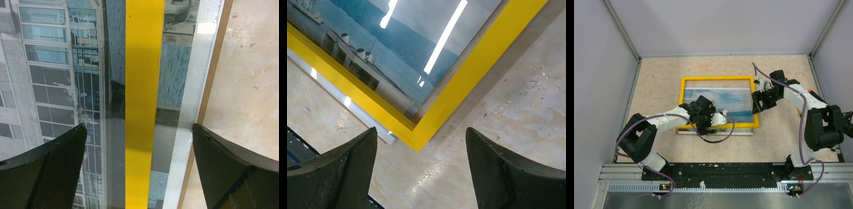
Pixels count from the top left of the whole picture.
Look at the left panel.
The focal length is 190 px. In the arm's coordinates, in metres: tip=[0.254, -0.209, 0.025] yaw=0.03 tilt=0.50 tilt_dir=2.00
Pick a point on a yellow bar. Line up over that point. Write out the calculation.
Yellow bar: at (140, 87)
Spot straight below the gripper: (139, 128)
Gap right in the picture ≈ 0.003 m
Gap up in the picture ≈ 0.039 m
Picture right, in the arm's axes = (cos(yaw), sin(yaw)) = (cos(0.03), sin(0.03)) = (1.000, 0.030)
Picture up, in the arm's axes = (-sin(yaw), cos(yaw)) = (-0.030, 1.000)
Move = gap right × picture right + gap up × picture up = 0.003 × (1.000, 0.030) + 0.039 × (-0.030, 1.000) = (0.002, 0.039) m
Target = tip + move = (0.254, -0.209) + (0.002, 0.039) = (0.256, -0.170) m
Distance to move = √(0.002² + 0.039²) = 0.039 m
Lined up before moving (within 0.02 m)? 0.039 ≥ 0.02, so no
